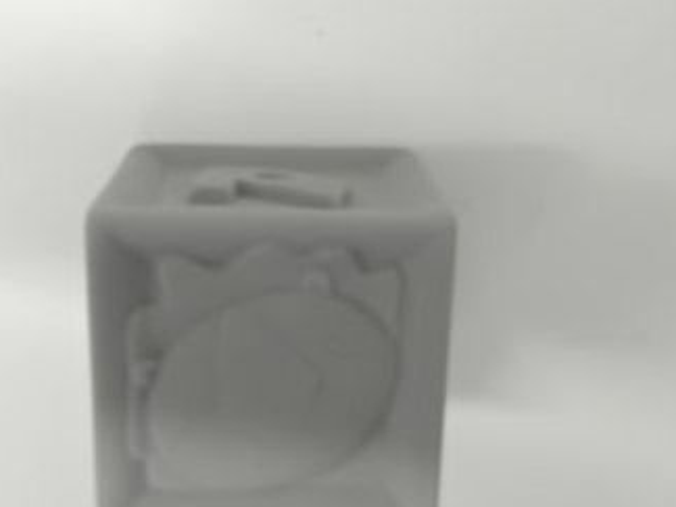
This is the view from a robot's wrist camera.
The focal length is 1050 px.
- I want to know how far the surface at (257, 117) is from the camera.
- 19.8 centimeters
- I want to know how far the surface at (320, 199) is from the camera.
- 17.2 centimeters
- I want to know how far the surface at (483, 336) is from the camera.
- 21.1 centimeters
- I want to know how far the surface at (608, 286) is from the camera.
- 20.9 centimeters
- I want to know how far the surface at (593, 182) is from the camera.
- 20.4 centimeters
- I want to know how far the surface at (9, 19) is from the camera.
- 19.1 centimeters
